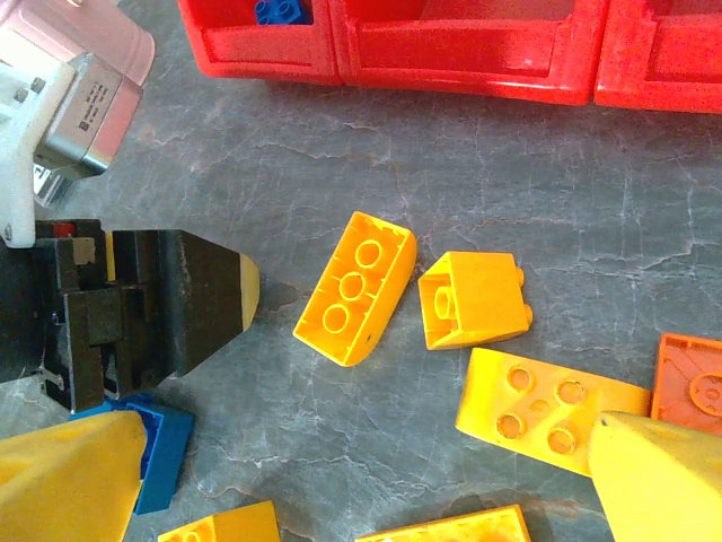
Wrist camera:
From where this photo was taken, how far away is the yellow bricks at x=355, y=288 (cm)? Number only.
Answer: 20.0
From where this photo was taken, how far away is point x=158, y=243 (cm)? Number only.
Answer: 17.3
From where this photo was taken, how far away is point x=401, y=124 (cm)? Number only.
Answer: 23.7
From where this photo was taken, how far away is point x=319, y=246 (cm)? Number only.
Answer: 23.7
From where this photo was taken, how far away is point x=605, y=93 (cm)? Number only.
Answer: 15.7
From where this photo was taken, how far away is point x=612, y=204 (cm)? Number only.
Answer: 17.5
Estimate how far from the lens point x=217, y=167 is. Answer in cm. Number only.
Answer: 29.8
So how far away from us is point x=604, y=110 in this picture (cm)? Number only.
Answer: 18.8
